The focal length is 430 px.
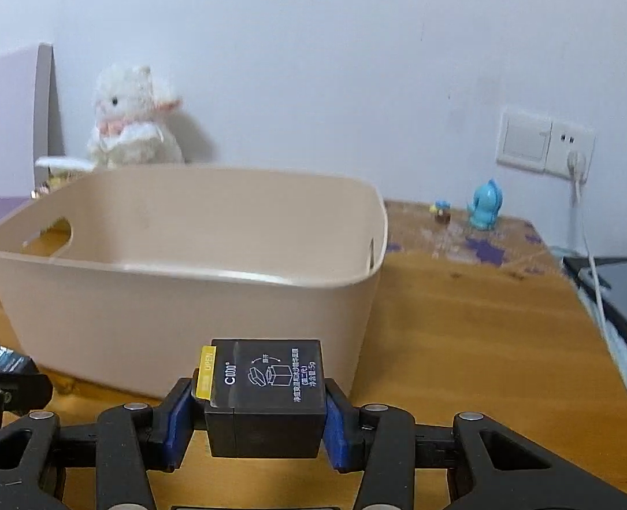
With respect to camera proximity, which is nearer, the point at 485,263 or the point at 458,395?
the point at 458,395

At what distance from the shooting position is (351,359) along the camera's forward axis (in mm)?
257

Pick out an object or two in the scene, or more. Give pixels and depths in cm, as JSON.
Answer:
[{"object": "switch-and-socket plate", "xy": [543, 141], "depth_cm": 60.3}]

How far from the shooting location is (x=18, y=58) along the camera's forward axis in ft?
1.98

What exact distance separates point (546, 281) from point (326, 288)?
1.274 feet

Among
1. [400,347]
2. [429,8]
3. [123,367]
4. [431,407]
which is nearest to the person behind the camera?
[123,367]

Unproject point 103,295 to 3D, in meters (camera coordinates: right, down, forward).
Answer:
(-0.121, 0.022, 0.229)

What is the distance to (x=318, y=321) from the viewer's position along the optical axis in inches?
8.91

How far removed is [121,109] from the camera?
22.48 inches

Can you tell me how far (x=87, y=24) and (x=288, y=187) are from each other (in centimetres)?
55.0

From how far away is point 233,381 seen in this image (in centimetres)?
11.9

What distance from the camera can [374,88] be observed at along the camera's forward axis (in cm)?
62.0

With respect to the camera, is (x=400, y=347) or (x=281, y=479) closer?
(x=281, y=479)

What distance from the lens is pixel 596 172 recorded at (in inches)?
23.97

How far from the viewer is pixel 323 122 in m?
0.66

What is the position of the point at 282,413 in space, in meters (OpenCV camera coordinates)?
(-0.008, 0.043, 0.113)

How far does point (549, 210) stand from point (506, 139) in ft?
0.47

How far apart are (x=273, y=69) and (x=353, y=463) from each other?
24.91 inches
